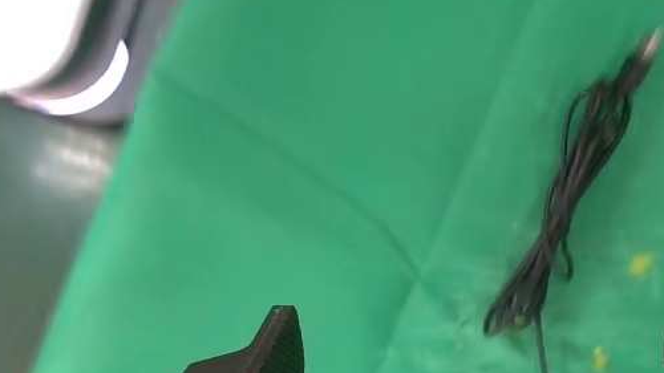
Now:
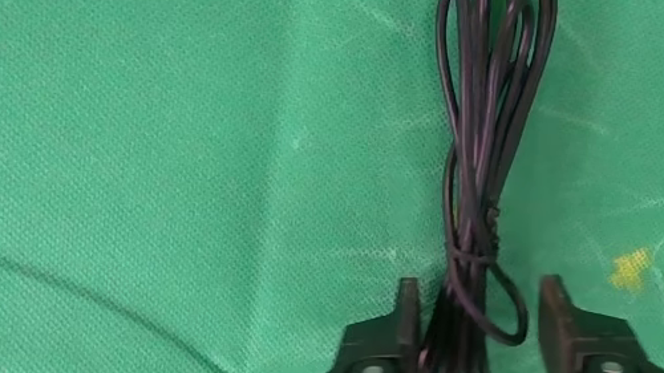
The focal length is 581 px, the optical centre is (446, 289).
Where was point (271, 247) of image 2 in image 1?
[455, 204]
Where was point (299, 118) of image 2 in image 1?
[487, 142]
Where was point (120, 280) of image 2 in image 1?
[377, 203]
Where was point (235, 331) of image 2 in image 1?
[425, 244]
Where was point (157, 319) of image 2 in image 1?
[389, 228]
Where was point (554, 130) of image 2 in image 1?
[614, 178]
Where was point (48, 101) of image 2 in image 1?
[372, 107]
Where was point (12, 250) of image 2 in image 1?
[332, 175]
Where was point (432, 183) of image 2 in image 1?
[544, 191]
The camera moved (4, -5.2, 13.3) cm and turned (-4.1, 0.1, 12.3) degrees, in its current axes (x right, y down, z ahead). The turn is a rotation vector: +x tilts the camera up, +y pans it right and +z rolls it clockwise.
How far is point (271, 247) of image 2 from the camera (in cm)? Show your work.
In image 1: (455, 204)
Lens distortion: small
With the camera's turn undone = (455, 204) rotated by (4.1, -0.1, -12.3) degrees = (431, 161)
Shift in x = 431 - 271 = 160 px
Pixels from centre = 431 - 446 = -15 px
Depth = (focal length * move right - pixels from centre * move ahead) / shift = (581 * 4 - (-15) * 13.3) / 160 = (2324 - (-199.5)) / 160 = 2523.5 / 160 = 15.8 cm
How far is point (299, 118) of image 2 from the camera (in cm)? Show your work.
In image 1: (487, 142)
Lens distortion: small
With the camera's turn undone = (487, 142) rotated by (4.1, -0.1, -12.3) degrees = (449, 92)
Shift in x = 449 - 299 = 150 px
Pixels from centre = 449 - 446 = 3 px
Depth = (focal length * move right - pixels from centre * move ahead) / shift = (581 * 4 - 3 * 13.3) / 150 = (2324 - 39.9) / 150 = 2284.1 / 150 = 15.2 cm
